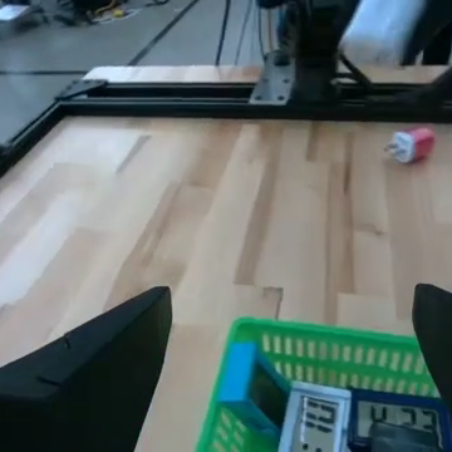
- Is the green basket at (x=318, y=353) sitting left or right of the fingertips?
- My answer: right.
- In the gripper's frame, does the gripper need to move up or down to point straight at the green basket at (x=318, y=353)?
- Go down.
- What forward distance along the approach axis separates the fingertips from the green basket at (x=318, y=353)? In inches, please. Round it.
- Roughly 4 inches ahead of the tips.
